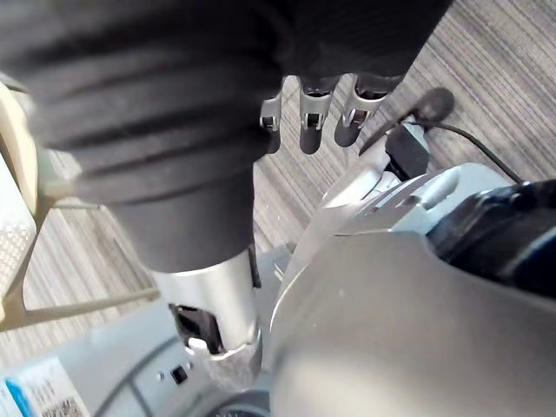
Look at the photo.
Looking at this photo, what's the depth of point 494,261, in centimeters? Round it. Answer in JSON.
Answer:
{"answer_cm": 9}
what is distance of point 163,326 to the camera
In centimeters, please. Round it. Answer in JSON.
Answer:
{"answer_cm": 30}
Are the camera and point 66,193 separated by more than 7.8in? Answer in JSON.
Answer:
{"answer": true}
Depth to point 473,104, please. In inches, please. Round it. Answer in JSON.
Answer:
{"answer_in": 20}
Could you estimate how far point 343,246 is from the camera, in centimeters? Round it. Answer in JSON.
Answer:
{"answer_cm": 15}
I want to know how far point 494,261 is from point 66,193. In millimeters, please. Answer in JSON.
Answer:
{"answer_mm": 560}
